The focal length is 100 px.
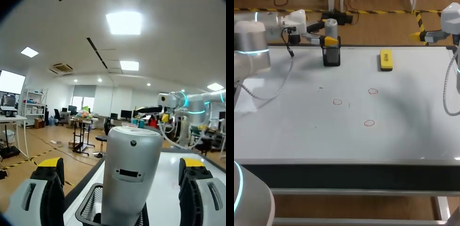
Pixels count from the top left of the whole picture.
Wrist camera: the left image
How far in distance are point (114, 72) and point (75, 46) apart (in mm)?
2035

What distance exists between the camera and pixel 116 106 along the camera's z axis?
4.871m

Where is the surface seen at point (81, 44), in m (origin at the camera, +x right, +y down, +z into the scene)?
(-0.855, -1.767, 2.048)

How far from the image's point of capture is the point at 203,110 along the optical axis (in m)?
0.364

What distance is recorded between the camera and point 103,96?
503.4cm

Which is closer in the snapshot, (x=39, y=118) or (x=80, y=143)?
(x=80, y=143)

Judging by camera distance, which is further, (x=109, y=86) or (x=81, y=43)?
(x=109, y=86)

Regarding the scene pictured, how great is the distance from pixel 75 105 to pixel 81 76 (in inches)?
70.60

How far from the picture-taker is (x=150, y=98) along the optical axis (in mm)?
4572

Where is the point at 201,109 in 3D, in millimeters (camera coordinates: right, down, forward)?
(461, -21, 369)

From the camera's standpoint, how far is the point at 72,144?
7.625 feet

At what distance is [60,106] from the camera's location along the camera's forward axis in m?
4.944

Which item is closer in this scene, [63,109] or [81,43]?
[81,43]

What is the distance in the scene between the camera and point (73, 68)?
359.1cm

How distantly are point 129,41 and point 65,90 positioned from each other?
4511mm

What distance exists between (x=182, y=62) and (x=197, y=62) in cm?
44.2

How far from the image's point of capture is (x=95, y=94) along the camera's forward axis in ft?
16.818
